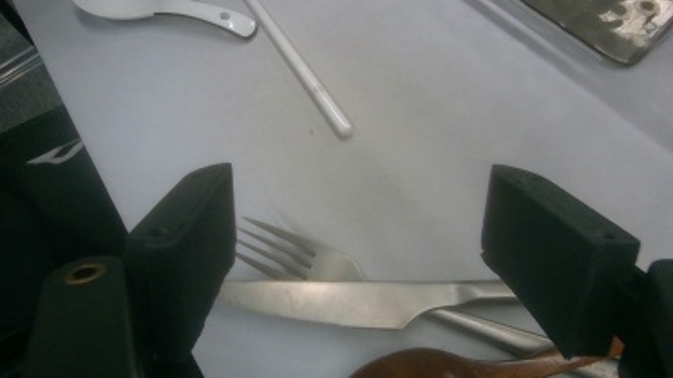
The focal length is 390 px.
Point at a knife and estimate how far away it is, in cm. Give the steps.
Position in the image: (364, 304)
Edge pixels: (367, 283), (367, 326)
Span in pixels = 326 - 283 = 43 px
True span: about 1.8 cm
Depth = focal length * true span / span in pixels = 390 * 1.8 / 43 = 16.3 cm
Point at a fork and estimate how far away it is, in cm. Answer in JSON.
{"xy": [312, 263], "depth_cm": 18.6}
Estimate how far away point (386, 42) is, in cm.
24.3
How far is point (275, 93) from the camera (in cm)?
23.5
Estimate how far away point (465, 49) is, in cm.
23.5
